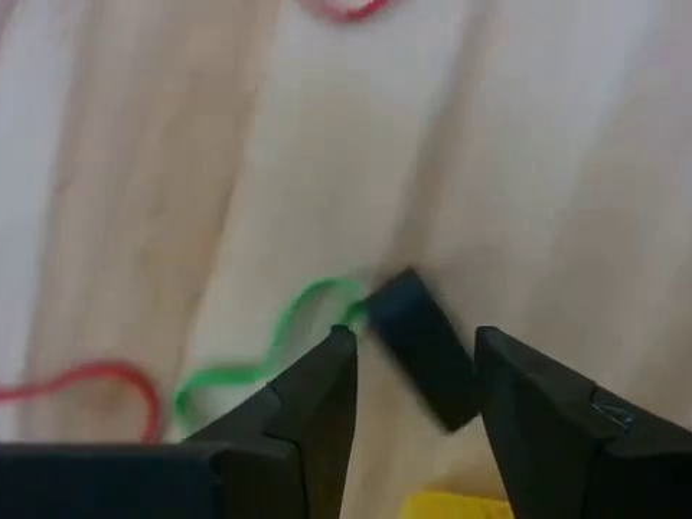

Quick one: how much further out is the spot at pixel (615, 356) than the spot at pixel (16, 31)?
3.6 centimetres
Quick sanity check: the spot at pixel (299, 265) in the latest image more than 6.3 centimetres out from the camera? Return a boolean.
true
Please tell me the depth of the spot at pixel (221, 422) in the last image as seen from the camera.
6.4 centimetres
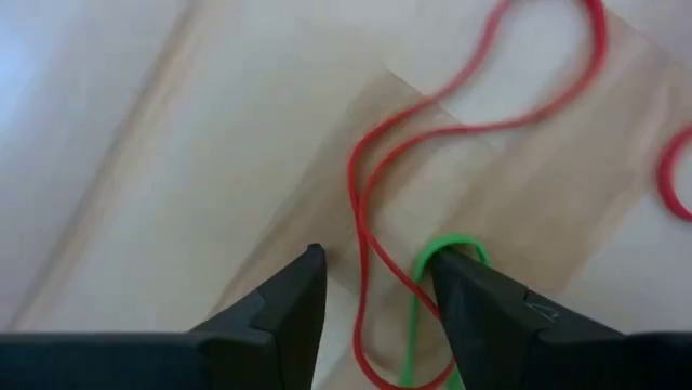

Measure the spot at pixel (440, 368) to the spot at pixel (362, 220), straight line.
5.7 centimetres
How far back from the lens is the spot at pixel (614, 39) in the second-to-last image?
11.9 centimetres
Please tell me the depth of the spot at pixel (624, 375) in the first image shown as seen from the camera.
14.9 centimetres
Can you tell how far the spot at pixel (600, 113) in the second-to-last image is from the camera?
12.4 centimetres
